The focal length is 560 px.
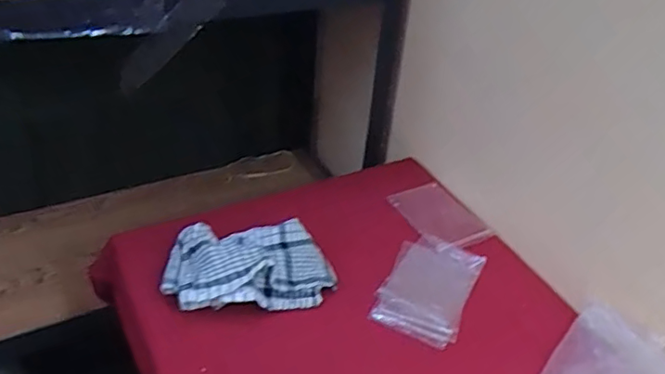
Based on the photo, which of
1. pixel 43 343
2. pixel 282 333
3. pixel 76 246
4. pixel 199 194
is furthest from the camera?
pixel 199 194

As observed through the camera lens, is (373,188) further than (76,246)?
No

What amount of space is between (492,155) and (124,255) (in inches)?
25.53

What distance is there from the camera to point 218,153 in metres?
1.664

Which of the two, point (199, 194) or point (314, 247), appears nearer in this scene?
point (314, 247)

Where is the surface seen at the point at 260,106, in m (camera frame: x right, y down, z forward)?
(-0.193, -0.216, 1.523)

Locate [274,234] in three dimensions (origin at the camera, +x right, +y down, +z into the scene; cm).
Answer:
(-7.4, 6.1, 73.2)

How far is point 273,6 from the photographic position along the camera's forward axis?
2.362ft

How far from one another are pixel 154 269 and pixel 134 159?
91.0 cm

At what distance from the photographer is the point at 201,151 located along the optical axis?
63.97 inches

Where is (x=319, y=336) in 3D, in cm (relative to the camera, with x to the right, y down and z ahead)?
(-1.6, 18.5, 69.8)

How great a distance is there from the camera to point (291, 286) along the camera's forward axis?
0.696 m

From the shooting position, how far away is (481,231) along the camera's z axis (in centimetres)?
82.8

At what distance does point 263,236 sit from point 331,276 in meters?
0.101

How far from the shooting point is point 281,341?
0.694 meters

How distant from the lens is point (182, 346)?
2.263ft

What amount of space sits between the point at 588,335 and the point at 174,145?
1195 mm

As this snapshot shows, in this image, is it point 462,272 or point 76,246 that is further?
point 76,246

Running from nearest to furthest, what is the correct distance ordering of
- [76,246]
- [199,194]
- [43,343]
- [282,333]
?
1. [282,333]
2. [43,343]
3. [76,246]
4. [199,194]

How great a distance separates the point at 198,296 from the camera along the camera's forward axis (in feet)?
2.122

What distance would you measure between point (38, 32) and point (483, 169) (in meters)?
0.756

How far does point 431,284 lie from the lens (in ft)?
2.393

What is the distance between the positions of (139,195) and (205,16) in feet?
1.677
